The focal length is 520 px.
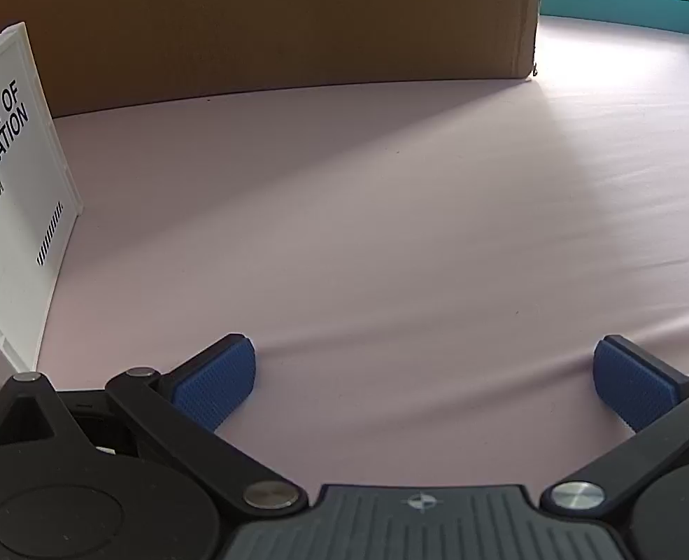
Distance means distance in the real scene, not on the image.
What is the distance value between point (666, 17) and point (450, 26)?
0.852 ft

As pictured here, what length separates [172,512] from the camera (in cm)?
6.1

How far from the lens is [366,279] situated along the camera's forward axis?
0.592ft

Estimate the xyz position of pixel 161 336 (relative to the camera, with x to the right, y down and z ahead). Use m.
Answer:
(-0.062, 0.020, 0.169)

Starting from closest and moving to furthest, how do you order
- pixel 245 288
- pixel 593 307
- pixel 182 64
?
pixel 593 307 → pixel 245 288 → pixel 182 64

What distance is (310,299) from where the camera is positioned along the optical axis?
0.576 feet

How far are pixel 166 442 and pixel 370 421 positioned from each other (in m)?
0.072

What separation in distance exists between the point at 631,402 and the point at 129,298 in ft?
0.545

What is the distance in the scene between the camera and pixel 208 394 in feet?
0.398

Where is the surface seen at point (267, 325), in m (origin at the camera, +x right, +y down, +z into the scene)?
(-0.025, 0.015, 0.169)

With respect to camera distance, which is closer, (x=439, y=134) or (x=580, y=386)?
(x=580, y=386)

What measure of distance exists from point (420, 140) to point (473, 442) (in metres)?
0.157

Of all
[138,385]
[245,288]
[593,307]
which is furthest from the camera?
[245,288]

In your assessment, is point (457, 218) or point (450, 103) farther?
point (450, 103)

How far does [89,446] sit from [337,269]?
12.3 cm

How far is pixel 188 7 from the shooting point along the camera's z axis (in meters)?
0.260

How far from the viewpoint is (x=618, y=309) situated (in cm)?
15.8

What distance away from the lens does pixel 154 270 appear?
7.57 inches

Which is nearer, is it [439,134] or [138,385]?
[138,385]

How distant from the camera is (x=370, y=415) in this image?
14.2cm

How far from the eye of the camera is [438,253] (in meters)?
0.186

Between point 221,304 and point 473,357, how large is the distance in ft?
0.280

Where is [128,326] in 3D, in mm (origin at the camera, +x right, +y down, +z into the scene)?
(-76, 18, 173)
